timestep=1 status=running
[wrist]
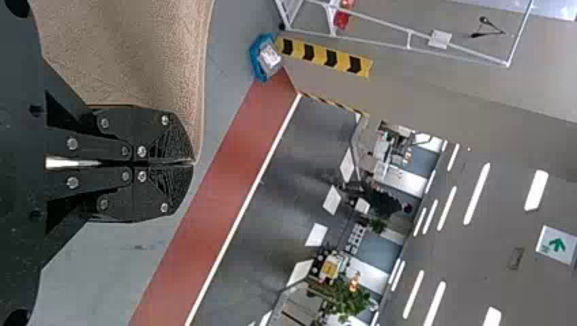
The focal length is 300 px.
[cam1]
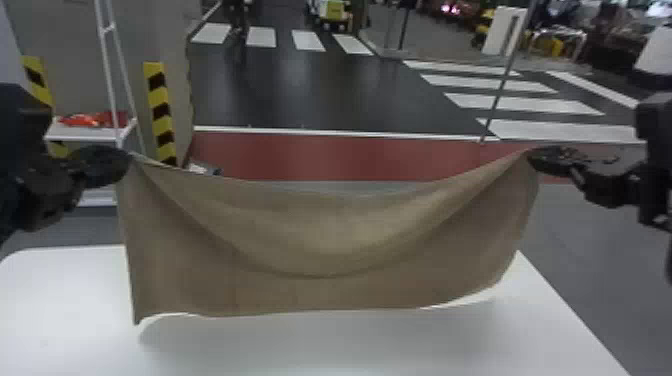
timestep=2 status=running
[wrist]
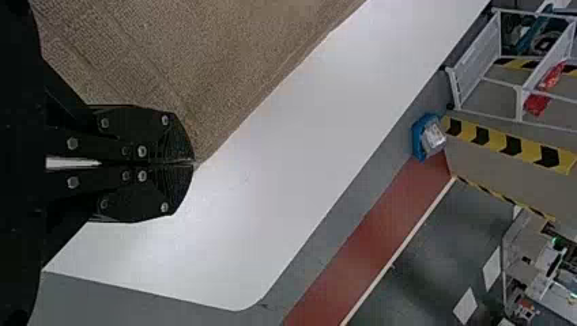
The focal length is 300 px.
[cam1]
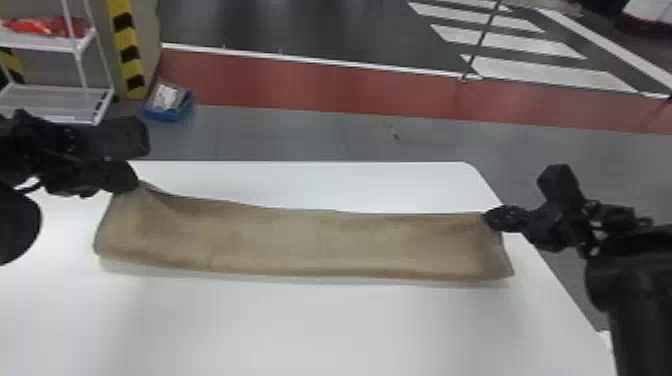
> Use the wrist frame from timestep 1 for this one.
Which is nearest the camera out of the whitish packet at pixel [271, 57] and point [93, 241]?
point [93, 241]
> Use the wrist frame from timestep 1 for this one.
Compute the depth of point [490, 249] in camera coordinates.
approx. 3.95 meters
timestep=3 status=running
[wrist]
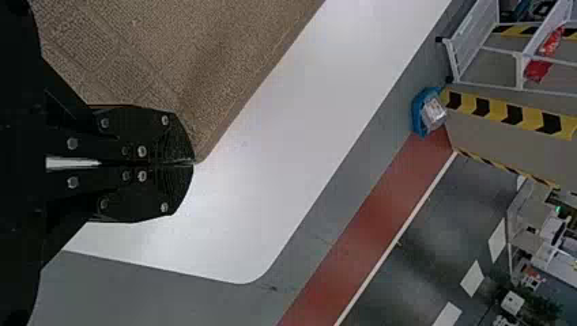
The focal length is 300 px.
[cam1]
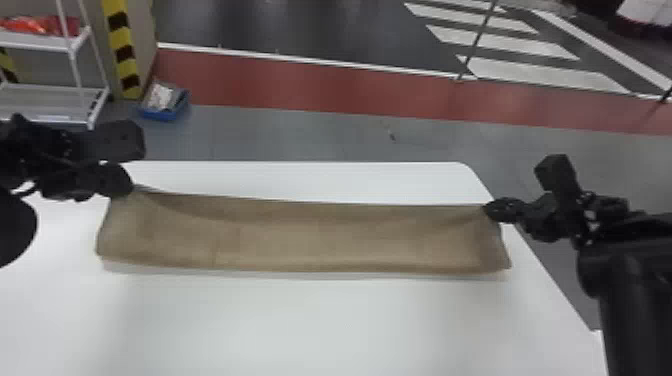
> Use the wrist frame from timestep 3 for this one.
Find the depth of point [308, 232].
approx. 1.82 meters
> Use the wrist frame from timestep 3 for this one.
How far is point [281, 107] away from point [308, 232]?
approx. 1.58 meters
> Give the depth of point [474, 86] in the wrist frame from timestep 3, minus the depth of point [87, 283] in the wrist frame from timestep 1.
0.43 meters
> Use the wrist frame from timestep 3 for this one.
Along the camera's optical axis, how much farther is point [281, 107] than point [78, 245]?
approx. 0.08 meters
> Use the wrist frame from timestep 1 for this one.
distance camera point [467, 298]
approx. 4.02 meters
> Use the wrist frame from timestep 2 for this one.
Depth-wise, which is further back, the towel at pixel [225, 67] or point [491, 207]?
point [491, 207]
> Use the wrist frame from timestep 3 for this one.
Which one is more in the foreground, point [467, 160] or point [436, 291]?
point [467, 160]
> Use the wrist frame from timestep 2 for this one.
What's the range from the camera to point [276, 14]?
approx. 0.27 meters
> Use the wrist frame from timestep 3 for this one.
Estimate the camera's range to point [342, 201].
approx. 1.92 meters
